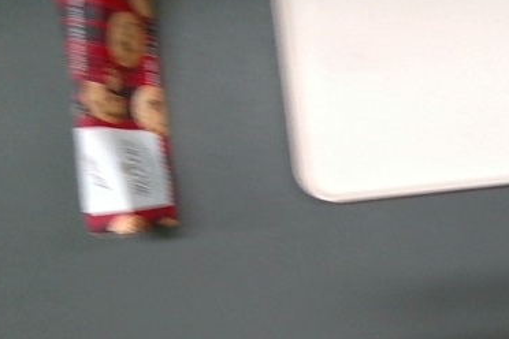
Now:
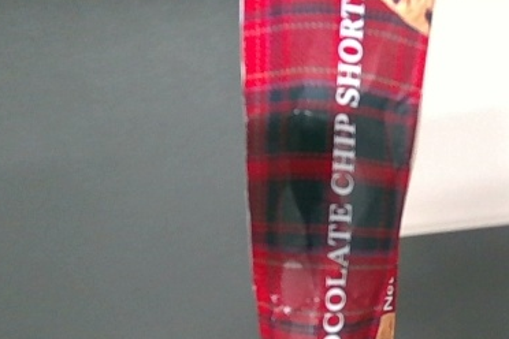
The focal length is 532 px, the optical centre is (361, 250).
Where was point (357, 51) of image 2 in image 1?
moved
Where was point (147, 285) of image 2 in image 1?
[143, 250]
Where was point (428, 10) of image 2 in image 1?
moved
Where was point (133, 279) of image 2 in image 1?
[131, 244]
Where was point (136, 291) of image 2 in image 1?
[133, 256]
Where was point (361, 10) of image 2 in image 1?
moved
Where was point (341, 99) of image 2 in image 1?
moved
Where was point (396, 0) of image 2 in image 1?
moved
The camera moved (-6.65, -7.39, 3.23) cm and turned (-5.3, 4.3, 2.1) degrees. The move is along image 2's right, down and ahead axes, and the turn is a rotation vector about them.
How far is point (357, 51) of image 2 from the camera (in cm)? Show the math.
In image 1: it moved, so can't triangulate
Depth ≈ 8.5 cm
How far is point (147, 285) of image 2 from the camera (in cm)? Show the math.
In image 1: (143, 250)
Lens distortion: small
Corrected for the turn = (143, 250) rotated by (5.3, -4.3, -2.1) degrees = (93, 209)
Shift in y = 209 - 285 = -76 px
Pixels from centre = 209 - 250 = -41 px
Depth = (focal length × move down - pixels from centre × move ahead) / shift = (532 × (-7.39) - (-41) × 3.23) / (-76) = (-3931.48 - (-132.43)) / (-76) = -3799.05 / (-76) = 50.0 cm
